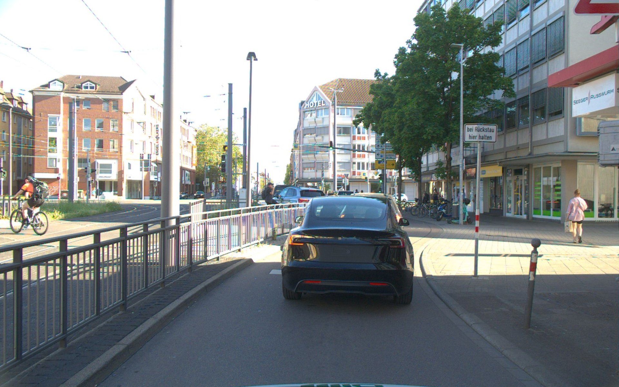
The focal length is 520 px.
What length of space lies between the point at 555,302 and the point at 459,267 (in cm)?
345

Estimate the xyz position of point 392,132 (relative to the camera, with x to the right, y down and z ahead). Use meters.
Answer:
(5.16, -3.65, 34.41)

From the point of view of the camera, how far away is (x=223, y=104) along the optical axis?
28.3 m

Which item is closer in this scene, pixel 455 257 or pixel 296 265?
pixel 296 265

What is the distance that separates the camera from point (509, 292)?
786cm

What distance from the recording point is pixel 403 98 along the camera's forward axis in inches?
1200

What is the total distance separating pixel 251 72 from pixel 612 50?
797 cm

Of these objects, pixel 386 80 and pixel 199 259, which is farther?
pixel 386 80

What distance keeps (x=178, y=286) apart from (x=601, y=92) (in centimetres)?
736

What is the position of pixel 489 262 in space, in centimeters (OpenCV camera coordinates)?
(378, 150, 1125)

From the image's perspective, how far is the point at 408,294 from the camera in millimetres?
7042

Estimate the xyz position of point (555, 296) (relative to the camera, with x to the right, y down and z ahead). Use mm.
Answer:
(3501, 1476, 7566)

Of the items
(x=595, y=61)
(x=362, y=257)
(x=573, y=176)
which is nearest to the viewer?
(x=362, y=257)

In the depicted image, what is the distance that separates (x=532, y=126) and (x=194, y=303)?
26795 mm

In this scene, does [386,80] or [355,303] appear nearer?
[355,303]

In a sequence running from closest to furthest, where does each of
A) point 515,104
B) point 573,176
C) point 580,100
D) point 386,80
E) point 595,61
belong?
1. point 595,61
2. point 580,100
3. point 573,176
4. point 515,104
5. point 386,80

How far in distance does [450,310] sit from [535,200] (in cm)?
2476

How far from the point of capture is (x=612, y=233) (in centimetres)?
2086

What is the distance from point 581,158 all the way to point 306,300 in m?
23.3

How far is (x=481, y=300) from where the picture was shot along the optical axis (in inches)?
289

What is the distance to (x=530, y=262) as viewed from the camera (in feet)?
36.8

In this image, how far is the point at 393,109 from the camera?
99.4 ft

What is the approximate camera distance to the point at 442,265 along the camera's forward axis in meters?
10.8
